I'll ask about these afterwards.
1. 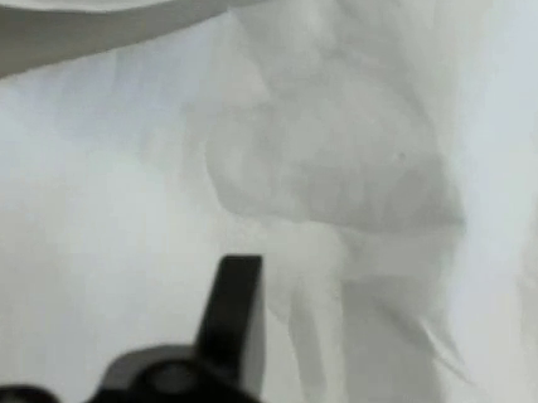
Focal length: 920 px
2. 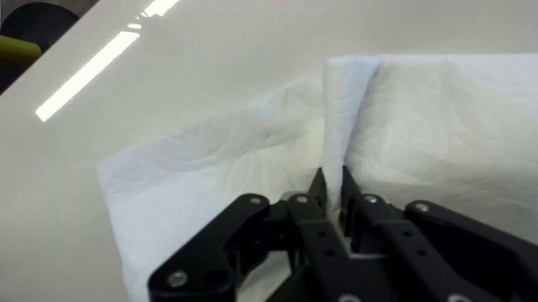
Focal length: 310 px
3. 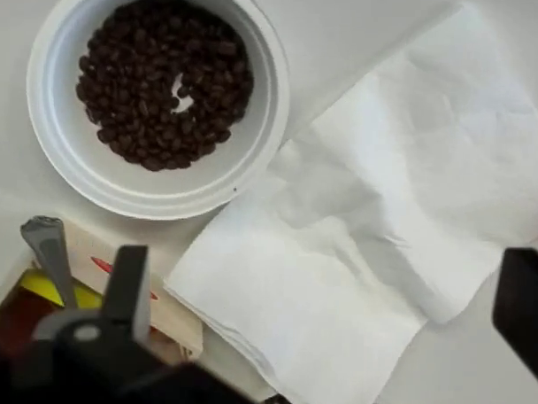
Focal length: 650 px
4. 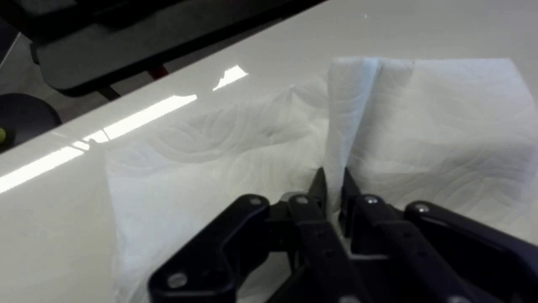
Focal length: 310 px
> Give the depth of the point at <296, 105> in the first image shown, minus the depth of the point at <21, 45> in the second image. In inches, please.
-29.4 inches
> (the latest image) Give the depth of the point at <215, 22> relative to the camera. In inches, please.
9.7 inches
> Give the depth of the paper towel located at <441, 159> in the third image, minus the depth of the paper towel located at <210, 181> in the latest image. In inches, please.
11.4 inches
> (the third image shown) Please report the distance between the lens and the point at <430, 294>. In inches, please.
19.2 inches
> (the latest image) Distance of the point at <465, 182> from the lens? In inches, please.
6.4 inches
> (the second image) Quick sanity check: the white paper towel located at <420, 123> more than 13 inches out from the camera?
no
